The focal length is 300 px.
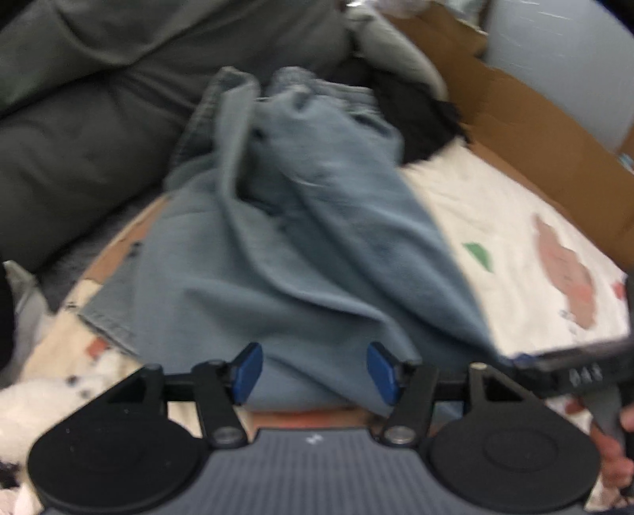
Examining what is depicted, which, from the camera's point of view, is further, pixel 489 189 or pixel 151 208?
pixel 489 189

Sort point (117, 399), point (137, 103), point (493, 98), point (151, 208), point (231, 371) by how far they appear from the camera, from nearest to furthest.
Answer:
point (117, 399)
point (231, 371)
point (137, 103)
point (151, 208)
point (493, 98)

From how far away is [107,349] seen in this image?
0.778 feet

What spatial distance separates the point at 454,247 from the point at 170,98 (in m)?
0.439

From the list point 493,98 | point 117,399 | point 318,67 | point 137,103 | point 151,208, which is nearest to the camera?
point 117,399

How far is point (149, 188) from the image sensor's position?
1.231ft

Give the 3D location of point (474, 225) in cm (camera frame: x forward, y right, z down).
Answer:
(40.6, 24.7, -8.1)

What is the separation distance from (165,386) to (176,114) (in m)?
0.379

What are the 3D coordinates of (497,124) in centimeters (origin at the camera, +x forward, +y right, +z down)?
(57.2, 46.8, -39.4)

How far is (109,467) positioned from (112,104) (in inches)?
15.56

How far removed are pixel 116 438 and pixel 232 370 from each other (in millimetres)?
55

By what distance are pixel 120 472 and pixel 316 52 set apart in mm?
561

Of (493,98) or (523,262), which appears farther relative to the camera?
(493,98)

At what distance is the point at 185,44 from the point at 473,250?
49.6cm

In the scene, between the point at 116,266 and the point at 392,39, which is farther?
the point at 392,39

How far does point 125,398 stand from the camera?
7.7 cm

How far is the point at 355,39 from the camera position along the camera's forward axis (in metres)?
0.423

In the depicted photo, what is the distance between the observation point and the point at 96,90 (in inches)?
8.94

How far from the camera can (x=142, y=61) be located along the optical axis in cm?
24.6

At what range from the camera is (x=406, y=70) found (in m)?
0.430

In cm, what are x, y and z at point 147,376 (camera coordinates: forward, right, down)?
(8.6, -5.8, 3.4)

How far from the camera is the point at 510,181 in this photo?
508 mm

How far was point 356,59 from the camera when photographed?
44.6cm
